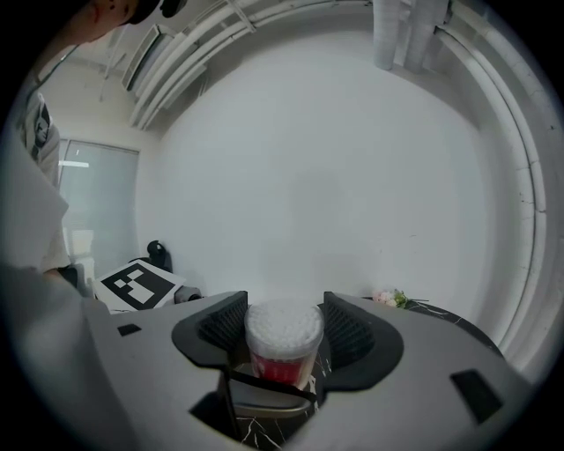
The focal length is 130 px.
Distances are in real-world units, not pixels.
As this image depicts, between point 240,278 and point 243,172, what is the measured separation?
70.4cm

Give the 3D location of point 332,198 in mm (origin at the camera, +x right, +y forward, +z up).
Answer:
(239, 605, 131)

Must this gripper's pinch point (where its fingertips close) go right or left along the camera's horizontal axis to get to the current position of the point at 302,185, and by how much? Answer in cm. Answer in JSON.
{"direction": "right", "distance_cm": 11.0}

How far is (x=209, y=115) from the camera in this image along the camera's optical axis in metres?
0.936

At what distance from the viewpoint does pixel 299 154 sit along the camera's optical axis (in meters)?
0.651

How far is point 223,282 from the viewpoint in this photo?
0.918 metres

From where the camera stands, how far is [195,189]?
986mm

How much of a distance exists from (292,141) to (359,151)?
0.353 metres

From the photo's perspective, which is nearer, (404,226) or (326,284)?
(404,226)

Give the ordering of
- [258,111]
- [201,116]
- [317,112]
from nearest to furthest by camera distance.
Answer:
[317,112] < [258,111] < [201,116]

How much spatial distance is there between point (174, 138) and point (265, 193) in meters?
1.510

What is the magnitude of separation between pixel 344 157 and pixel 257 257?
719 millimetres

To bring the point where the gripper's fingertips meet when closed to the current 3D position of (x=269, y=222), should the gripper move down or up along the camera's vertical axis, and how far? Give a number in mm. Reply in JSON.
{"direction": "up", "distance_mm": 74}

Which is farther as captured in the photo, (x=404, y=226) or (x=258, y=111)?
(x=258, y=111)

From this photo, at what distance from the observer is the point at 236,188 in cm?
81.7

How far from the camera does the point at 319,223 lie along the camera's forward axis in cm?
63.7

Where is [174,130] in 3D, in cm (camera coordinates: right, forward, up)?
(-132.5, 116.5, 117.9)

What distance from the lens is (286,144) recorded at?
0.673 metres

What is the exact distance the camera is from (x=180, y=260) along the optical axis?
114.4 cm

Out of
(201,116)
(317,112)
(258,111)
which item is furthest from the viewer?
(201,116)

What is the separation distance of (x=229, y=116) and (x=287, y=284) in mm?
1281

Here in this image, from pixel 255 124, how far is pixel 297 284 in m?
1.024

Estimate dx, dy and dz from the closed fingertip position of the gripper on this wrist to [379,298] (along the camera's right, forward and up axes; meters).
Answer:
(0.424, 0.353, -0.257)

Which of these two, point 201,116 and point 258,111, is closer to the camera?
point 258,111

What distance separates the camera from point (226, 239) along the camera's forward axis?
0.869 meters

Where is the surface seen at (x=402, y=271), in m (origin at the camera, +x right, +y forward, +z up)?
(0.570, 0.490, -0.217)

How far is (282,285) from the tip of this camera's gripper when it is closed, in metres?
0.692
